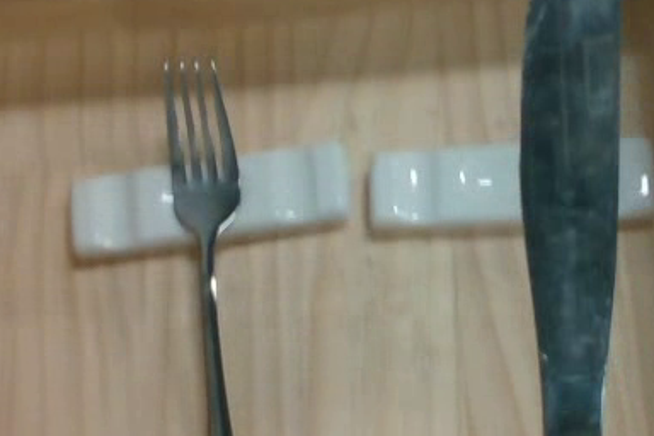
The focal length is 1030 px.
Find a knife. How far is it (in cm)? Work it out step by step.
Location: (574, 14)
Endpoints: (525, 228), (615, 230)
Span in the image = sqrt((615 - 525)^2 + (230 - 228)^2) = 90 px
Actual span: about 1.4 cm
Depth = focal length * actual span / span in the image = 1030 * 1.4 / 90 = 16.0 cm
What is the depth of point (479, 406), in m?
0.387
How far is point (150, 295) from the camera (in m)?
0.407
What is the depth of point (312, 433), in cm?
38.8
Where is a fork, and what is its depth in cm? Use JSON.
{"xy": [203, 176], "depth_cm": 40.6}
